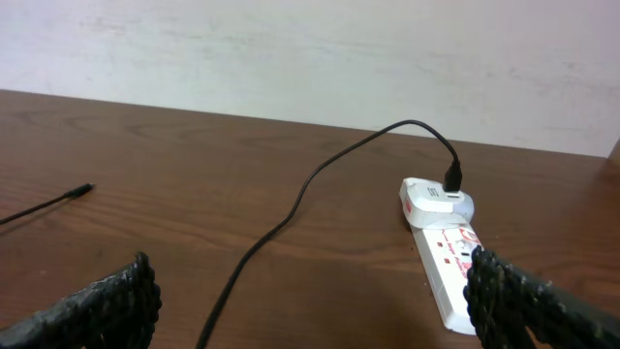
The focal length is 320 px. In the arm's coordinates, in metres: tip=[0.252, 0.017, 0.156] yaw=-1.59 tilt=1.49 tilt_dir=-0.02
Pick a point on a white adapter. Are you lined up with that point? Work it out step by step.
White adapter: pixel (438, 209)
Where the gripper would land, going straight down: below the picture
Offset right in the picture ≈ 0.142 m
Offset up in the picture ≈ 0.201 m
Picture right, in the arm's axes = (cos(yaw), sin(yaw)) = (cos(-1.59), sin(-1.59)) = (-0.019, -1.000)
Picture up, in the arm's axes = (-sin(yaw), cos(yaw)) = (1.000, -0.019)
Move = offset right * picture right + offset up * picture up = 0.142 * (-0.019, -1.000) + 0.201 * (1.000, -0.019) = (0.198, -0.146) m
New position = tip + move = (0.252, 0.017) + (0.198, -0.146) = (0.450, -0.129) m
Distance to move = sqrt(0.198^2 + (-0.146)^2) = 0.246 m
Lined up (within 0.02 m)? 0.246 >= 0.02, so no
